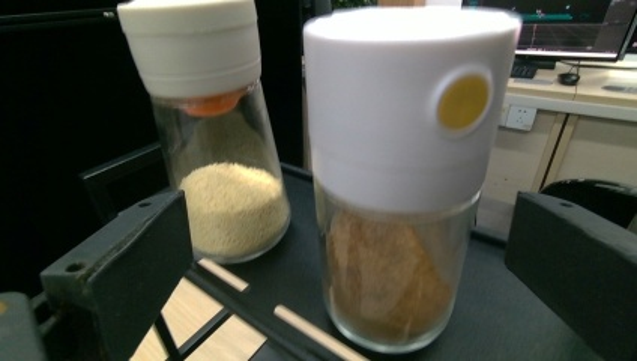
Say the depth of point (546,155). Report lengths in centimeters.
137.8 centimeters
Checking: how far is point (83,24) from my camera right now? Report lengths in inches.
38.7 inches
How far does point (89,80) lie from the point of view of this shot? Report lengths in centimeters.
99.5 centimeters
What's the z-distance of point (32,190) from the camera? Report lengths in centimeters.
92.7 centimeters
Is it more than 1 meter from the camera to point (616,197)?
No
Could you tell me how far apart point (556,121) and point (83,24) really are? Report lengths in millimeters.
1720 millimeters
